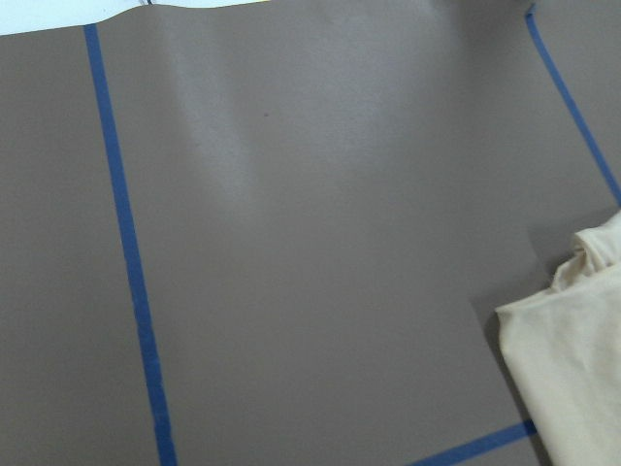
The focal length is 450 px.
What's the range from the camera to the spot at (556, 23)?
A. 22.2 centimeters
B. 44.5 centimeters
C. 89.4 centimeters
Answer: B
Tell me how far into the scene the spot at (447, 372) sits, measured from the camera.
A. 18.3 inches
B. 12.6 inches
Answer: B
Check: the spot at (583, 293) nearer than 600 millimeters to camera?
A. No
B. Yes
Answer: B
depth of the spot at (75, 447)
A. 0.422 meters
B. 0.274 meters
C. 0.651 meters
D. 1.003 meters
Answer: B
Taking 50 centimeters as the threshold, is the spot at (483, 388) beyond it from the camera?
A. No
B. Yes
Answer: A
